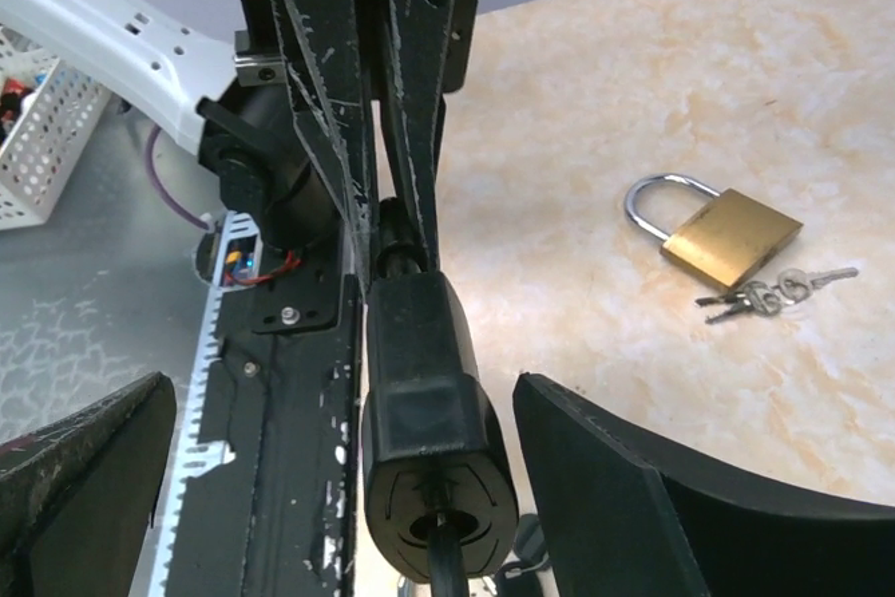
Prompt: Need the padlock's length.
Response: Estimated 10 cm.

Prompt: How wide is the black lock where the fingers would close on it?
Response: About 2 cm across.

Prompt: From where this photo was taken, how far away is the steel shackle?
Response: 41 cm or so.

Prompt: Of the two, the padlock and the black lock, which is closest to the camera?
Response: The black lock is in front.

